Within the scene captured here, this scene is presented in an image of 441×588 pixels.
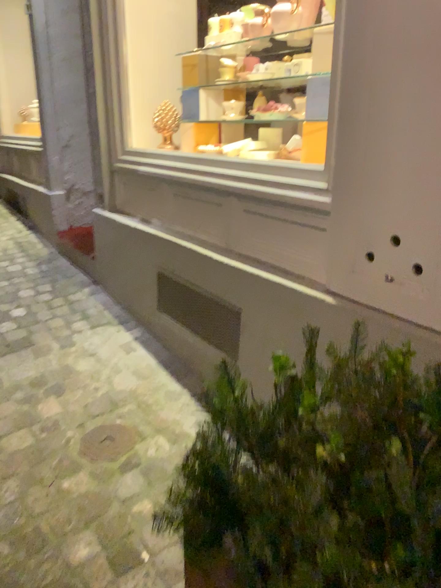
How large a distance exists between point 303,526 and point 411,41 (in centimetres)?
102

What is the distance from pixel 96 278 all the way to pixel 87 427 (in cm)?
127

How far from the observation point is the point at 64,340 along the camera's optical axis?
2.37 m

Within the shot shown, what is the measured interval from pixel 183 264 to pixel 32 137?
2680 mm

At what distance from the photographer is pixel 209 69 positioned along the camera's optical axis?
2301 millimetres

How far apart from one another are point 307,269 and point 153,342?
107 centimetres

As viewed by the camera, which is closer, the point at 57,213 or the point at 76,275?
the point at 76,275

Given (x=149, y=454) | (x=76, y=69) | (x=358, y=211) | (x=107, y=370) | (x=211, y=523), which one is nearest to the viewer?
(x=211, y=523)

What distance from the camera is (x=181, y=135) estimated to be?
8.00ft

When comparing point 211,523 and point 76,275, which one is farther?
point 76,275

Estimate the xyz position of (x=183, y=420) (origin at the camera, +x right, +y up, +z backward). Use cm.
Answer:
(-14, -50, -185)

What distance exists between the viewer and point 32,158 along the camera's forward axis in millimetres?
4062

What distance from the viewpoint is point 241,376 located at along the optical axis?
1817mm

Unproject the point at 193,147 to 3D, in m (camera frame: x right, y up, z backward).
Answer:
(-0.13, 0.69, -2.41)

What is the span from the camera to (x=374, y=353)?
3.34 feet

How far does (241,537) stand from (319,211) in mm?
958

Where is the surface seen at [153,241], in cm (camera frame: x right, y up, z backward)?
(-30, 21, -221)

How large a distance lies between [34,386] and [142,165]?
3.63 feet

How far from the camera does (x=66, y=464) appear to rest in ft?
5.43

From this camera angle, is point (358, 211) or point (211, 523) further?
point (358, 211)

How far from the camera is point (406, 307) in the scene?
4.04 feet

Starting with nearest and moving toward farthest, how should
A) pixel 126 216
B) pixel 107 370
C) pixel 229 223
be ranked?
1. pixel 229 223
2. pixel 107 370
3. pixel 126 216

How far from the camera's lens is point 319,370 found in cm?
100
